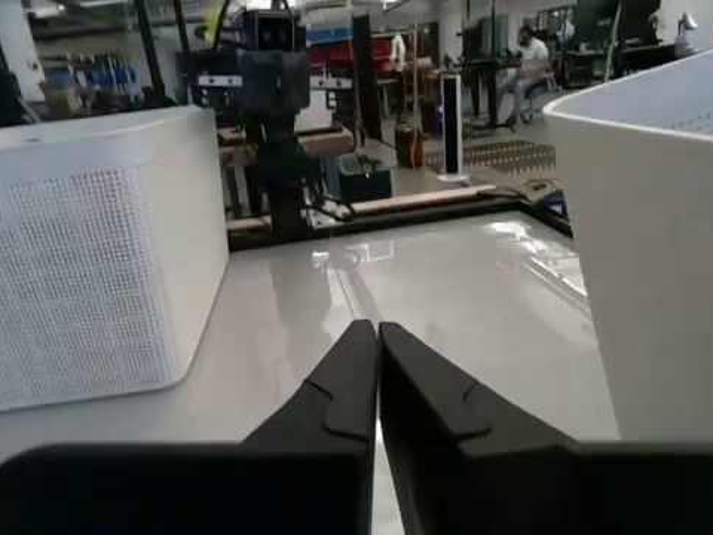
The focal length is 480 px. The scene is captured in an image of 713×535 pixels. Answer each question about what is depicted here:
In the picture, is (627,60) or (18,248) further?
(627,60)

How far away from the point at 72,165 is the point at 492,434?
0.343 m

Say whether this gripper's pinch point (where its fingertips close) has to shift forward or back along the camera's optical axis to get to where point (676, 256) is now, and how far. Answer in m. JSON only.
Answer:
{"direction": "forward", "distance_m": 0.049}

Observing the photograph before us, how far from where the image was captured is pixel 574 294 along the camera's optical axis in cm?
50.4

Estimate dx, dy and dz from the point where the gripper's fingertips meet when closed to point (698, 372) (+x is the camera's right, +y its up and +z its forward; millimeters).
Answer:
(113, -18, 61)

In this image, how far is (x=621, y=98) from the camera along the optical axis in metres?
0.217

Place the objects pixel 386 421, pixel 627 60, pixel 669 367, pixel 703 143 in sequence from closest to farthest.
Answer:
pixel 386 421 < pixel 703 143 < pixel 669 367 < pixel 627 60

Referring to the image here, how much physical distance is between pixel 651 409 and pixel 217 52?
1.604 ft

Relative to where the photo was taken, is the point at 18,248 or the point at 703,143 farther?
the point at 18,248

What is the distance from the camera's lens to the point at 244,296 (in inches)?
22.77

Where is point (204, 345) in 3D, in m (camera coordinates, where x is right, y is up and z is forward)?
(-0.155, -0.079, 0.480)

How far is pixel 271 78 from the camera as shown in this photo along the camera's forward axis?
491 mm

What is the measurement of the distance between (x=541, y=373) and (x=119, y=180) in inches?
13.73

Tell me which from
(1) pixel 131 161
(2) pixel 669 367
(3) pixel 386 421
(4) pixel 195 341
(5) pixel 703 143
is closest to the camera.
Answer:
(3) pixel 386 421

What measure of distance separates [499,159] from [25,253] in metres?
4.286

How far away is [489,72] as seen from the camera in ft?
16.116

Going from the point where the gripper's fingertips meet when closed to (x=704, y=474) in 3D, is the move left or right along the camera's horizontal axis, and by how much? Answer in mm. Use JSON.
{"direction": "right", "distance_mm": 21}

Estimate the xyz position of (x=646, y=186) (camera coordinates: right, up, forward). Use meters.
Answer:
(0.092, 0.026, 0.158)

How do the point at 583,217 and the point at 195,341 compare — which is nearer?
the point at 583,217

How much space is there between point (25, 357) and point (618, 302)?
42.2cm

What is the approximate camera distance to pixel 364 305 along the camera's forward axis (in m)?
0.527

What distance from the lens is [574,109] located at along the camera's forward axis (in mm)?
215

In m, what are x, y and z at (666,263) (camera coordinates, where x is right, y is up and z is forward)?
(0.103, 0.001, 0.165)

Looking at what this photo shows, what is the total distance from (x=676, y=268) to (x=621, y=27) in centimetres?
406.6

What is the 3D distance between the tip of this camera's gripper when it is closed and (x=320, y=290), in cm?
46.9

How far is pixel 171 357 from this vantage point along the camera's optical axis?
0.401 meters

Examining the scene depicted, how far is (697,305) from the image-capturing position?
0.516ft
